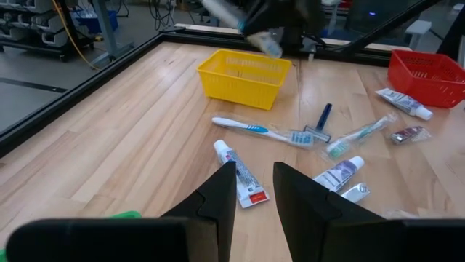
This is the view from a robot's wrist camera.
Viewed through the wrist-mounted camera, the little open near (253, 196) is displaced vertically from the gripper's boresight by 10.5 centimeters down.
In camera coordinates, the little open near (253, 196) has a depth of 26.9 centimeters.
